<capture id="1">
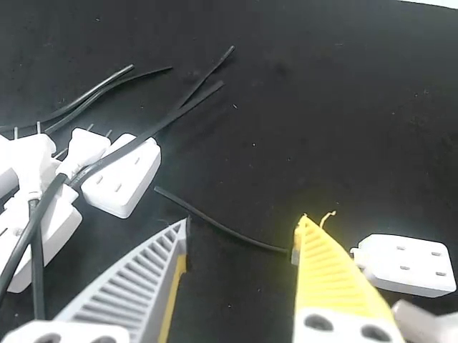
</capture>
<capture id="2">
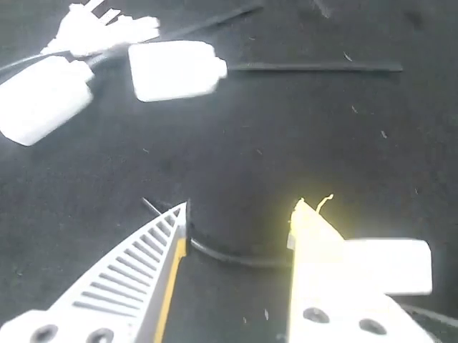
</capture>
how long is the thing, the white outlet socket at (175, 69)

about 6.2 cm

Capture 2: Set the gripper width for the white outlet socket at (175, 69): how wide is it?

about 3.6 cm

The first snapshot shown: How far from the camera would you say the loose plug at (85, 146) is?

about 20.1 cm

